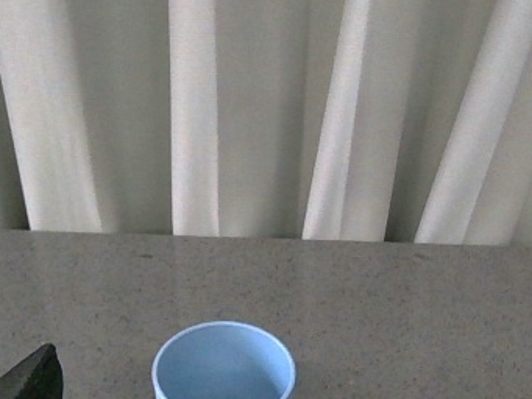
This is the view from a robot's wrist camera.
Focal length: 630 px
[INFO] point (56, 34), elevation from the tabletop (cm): 21.3
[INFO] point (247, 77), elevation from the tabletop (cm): 17.5
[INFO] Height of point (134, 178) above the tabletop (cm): 5.6
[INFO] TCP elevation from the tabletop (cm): 27.5
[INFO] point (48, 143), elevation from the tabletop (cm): 10.6
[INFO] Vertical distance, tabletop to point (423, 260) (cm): 0.0
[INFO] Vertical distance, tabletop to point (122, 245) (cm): 0.0
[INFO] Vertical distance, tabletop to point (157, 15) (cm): 22.4
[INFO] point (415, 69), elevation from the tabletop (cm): 18.4
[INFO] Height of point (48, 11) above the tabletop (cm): 23.3
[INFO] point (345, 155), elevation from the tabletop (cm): 10.6
